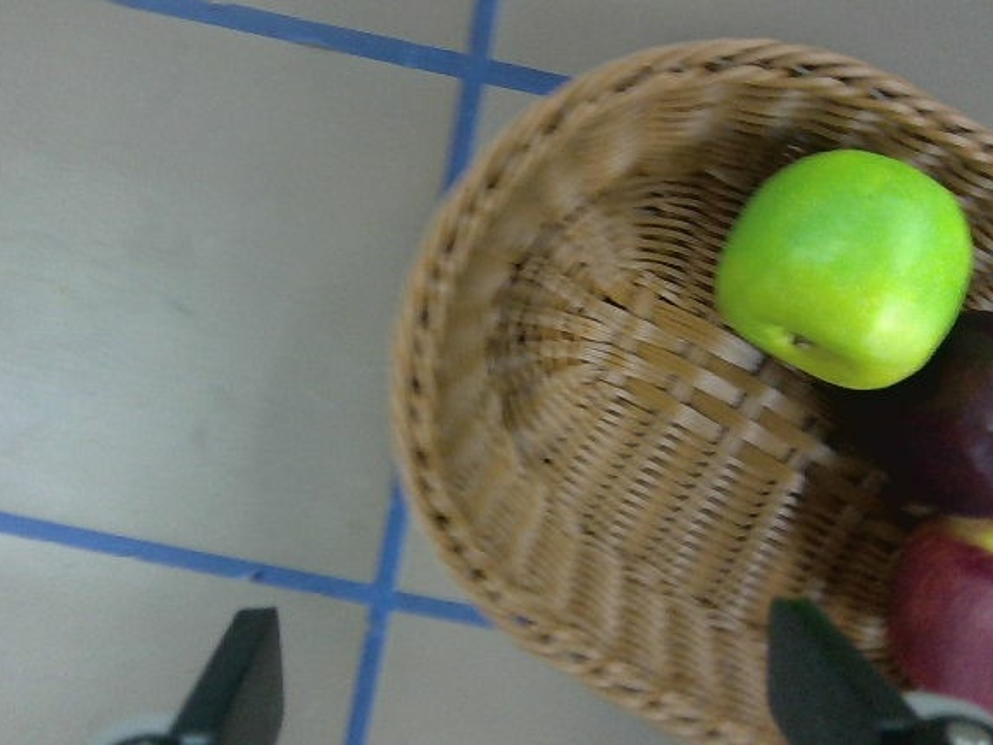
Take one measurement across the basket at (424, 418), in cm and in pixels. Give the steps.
Actual size ~ 23.6 cm
Opposite edges: (575, 675), (796, 47)
Size in pixels = sqrt((796 - 575)**2 + (675 - 47)**2) = 666 px
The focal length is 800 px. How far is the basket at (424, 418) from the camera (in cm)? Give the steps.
Depth = focal length * actual size / size in pixels = 800 * 23.6 / 666 = 28.3 cm
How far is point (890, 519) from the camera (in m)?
0.346
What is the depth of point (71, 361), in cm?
34.7
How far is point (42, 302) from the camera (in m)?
0.343
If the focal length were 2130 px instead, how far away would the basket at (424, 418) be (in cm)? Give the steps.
Depth = focal length * actual size / size in pixels = 2130 * 23.6 / 666 = 75.5 cm
